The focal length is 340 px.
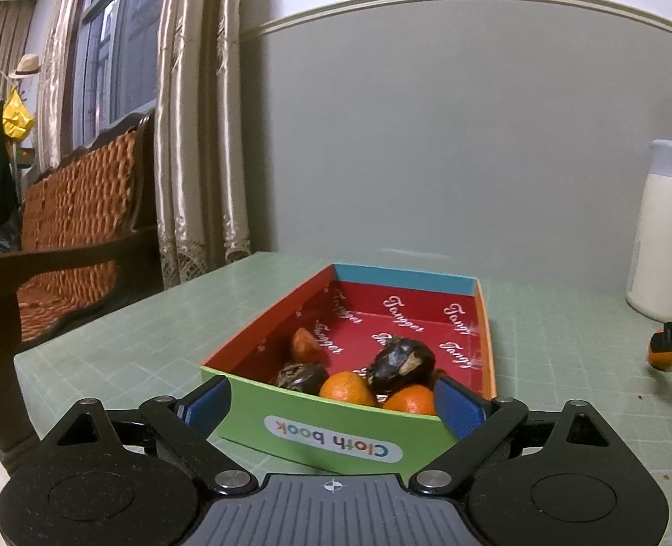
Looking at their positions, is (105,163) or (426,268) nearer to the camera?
(426,268)

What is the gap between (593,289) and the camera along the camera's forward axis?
0.481 meters

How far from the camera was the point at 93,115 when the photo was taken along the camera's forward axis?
1436mm

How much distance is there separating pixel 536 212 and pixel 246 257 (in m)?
0.562

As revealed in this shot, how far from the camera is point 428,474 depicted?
59 millimetres

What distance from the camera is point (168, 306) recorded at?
16.92 inches

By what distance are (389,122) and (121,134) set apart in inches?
30.52

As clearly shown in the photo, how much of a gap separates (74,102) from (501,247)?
2.116 meters

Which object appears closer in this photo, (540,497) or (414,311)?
(540,497)

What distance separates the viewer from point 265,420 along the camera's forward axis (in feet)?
0.584

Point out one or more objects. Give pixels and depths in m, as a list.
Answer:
- box [334,428]: 0.163 m

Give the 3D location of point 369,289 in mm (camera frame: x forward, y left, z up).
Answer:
(390, -38, -19)

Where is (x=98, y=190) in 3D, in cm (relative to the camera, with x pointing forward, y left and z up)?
(82.6, 70.4, 25.9)

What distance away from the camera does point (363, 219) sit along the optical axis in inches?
26.35

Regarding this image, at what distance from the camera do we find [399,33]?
1.756 ft

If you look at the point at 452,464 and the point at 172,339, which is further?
the point at 172,339

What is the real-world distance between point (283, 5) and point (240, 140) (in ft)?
1.228

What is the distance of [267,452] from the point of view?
0.188 meters
